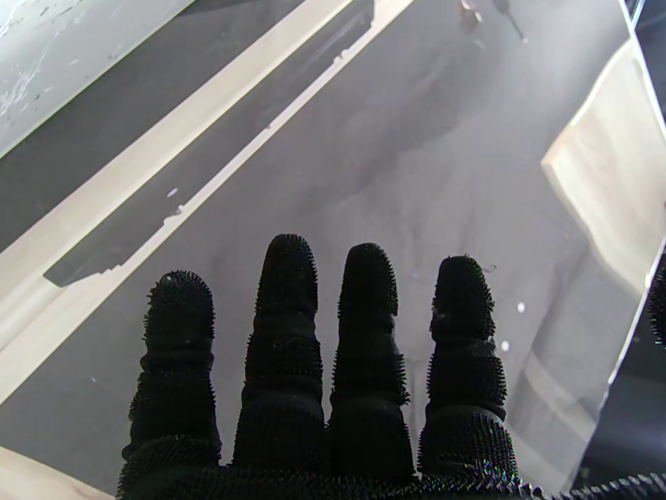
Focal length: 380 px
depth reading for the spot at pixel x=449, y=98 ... 67.6 centimeters
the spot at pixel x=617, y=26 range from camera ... 94.3 centimeters
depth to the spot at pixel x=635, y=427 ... 158.9 centimeters
